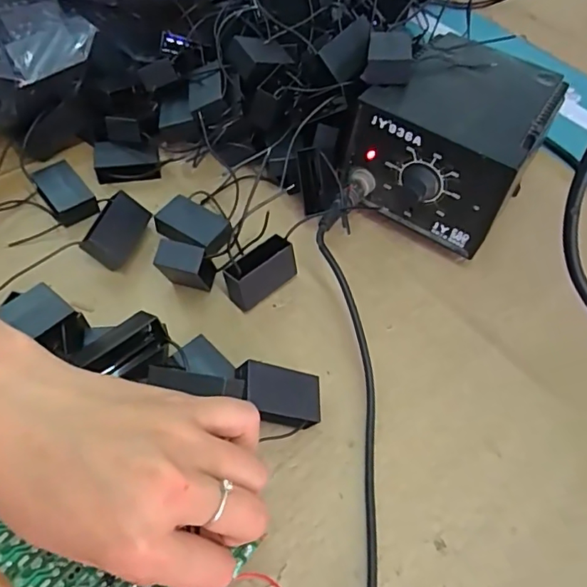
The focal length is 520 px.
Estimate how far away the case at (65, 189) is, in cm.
38.1
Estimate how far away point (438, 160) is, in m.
0.34
